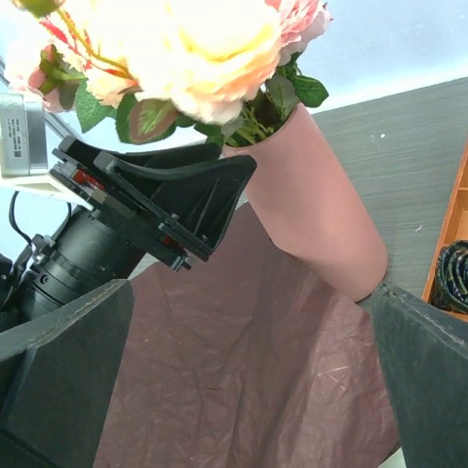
To fit around the vase, the fingers should spread 10.6 cm.
